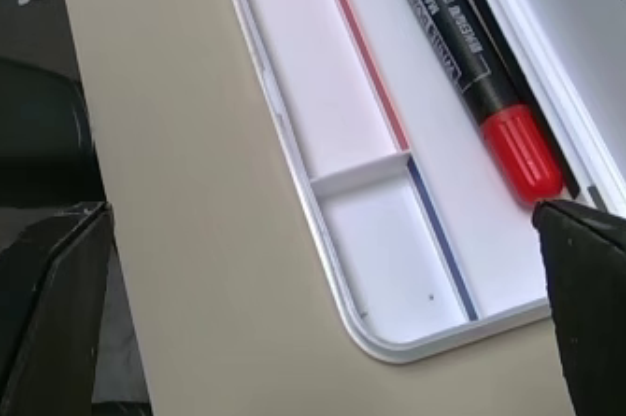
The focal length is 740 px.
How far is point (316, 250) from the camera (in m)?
0.249
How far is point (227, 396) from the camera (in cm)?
23.2
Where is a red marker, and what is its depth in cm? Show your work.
Pixel: (451, 23)
Opposite edges: (445, 71), (491, 46)
Span in the image = √((491 − 445)² + (71 − 46)²) = 52 px
Actual span ≈ 1.8 cm
Depth = focal length × actual span ÷ span in the image = 740 × 1.8 ÷ 52 = 25.6 cm
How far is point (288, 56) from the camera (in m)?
0.278
